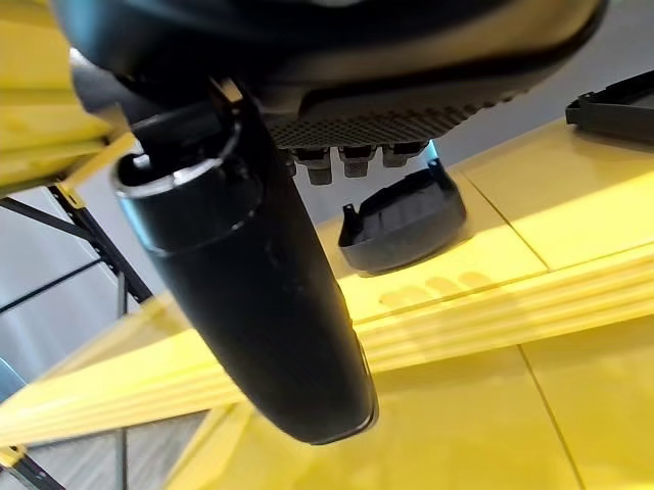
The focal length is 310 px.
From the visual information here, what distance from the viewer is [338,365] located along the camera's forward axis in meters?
0.078

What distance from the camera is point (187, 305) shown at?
6.3 cm

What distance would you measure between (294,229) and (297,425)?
0.169ft

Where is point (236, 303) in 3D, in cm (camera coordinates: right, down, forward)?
(-1.8, 1.0, 6.2)

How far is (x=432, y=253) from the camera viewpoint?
0.284m

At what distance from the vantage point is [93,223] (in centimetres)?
78.3

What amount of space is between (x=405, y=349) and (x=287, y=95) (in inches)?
8.10

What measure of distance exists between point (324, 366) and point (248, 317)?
0.024 meters

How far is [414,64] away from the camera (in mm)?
50

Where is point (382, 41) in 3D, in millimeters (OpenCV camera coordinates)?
(8, -32, 46)

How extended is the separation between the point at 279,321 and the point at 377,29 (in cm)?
5.5

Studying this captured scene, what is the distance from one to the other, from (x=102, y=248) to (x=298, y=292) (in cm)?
92.7

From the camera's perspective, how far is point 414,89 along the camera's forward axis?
5.5 centimetres

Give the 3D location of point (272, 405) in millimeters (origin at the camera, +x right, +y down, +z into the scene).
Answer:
(-13, 38, 76)

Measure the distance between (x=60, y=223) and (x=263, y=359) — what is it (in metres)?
0.914

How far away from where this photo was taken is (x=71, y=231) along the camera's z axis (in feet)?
2.475

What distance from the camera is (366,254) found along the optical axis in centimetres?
28.7

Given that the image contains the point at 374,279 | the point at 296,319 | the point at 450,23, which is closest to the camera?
the point at 450,23

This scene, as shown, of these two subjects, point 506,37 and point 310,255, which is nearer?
point 506,37

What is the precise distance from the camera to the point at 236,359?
0.227ft

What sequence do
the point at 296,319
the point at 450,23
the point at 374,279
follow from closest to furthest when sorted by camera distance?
1. the point at 450,23
2. the point at 296,319
3. the point at 374,279

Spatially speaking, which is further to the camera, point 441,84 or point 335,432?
point 335,432

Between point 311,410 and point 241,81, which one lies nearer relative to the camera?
point 241,81
